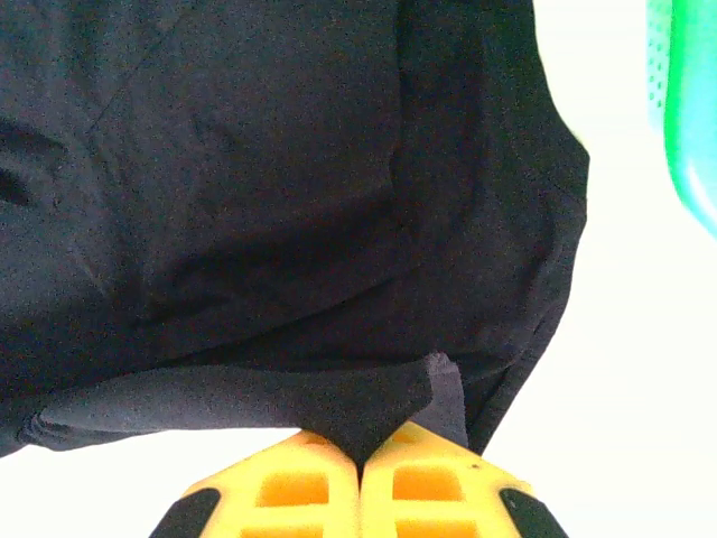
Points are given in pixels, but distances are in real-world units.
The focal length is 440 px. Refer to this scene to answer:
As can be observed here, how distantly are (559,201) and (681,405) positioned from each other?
14.2cm

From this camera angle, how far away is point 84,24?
0.225 m

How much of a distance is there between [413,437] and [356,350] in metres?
0.175

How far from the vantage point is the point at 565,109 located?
216 mm

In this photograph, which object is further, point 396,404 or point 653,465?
point 653,465

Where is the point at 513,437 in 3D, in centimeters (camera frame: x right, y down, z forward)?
(9.5, 10.0, 26.9)

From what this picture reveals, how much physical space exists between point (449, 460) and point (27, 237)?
0.959ft

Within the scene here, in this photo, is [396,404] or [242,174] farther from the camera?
[242,174]

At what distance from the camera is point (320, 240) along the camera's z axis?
24.4 cm

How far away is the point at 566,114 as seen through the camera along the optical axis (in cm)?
21.7

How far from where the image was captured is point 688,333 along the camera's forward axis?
23.9 cm

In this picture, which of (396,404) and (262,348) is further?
(262,348)

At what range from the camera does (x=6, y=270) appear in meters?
0.271

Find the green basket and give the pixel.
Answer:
(686, 101)

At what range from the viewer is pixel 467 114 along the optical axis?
21.6 centimetres

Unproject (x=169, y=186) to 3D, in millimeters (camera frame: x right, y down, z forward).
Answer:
(-106, -49, 245)

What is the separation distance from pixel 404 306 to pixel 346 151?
9.0 cm

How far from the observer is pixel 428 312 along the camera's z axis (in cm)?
24.7
